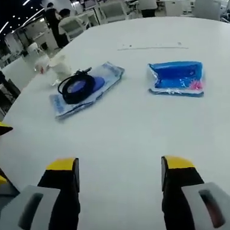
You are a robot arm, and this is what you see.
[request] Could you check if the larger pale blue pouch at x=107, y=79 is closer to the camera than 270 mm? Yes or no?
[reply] No.
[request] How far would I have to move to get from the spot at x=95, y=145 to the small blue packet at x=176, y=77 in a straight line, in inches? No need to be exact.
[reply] Roughly 9 in.
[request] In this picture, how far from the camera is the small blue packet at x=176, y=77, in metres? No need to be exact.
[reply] Roughly 0.26 m.
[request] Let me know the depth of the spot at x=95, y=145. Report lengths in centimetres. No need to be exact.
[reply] Roughly 23 cm.
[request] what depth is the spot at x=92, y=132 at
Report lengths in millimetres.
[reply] Roughly 255 mm.
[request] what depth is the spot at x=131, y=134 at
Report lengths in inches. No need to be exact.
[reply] Roughly 9 in.
